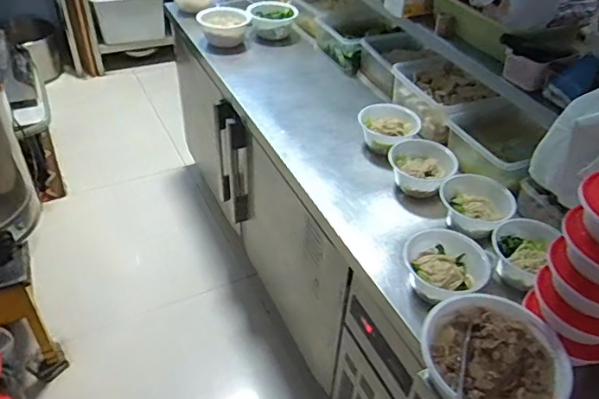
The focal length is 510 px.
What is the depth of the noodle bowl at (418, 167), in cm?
132.7
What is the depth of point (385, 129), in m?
1.418
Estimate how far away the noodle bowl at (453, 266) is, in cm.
105.2
